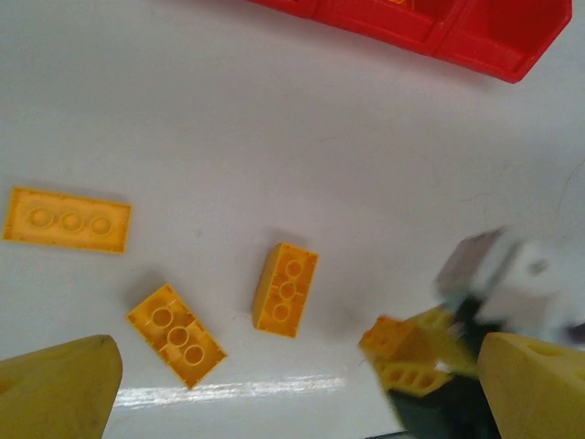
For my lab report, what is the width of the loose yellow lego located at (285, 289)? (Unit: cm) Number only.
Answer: 3.7
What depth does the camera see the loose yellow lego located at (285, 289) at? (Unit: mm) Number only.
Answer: 258
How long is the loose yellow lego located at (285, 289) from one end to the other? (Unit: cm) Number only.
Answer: 6.3
